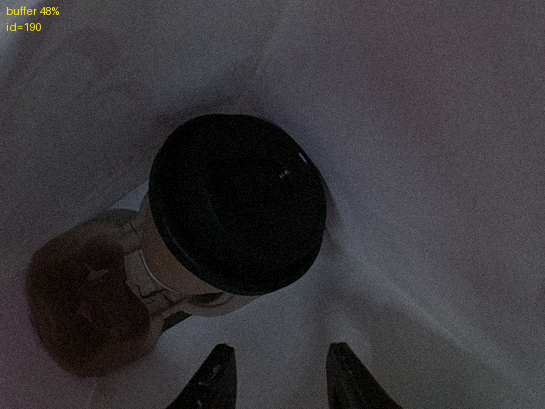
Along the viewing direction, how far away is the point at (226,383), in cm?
7.3 centimetres.

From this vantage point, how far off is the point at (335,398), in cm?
7.7 centimetres.

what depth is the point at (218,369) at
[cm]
7.2 centimetres.

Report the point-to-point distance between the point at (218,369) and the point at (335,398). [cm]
3.9 centimetres.

